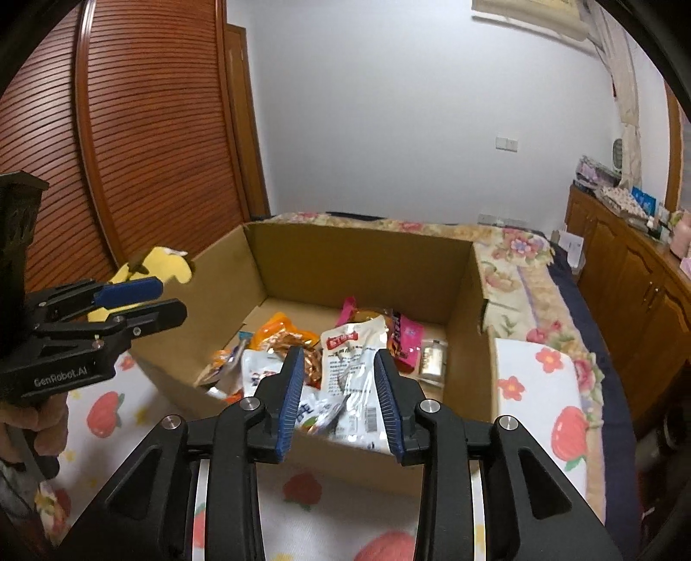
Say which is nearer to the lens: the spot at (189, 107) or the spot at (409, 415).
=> The spot at (409, 415).
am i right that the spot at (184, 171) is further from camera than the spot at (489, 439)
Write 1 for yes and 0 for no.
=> 1
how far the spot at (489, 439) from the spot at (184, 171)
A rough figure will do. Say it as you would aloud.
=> Forty-four inches.
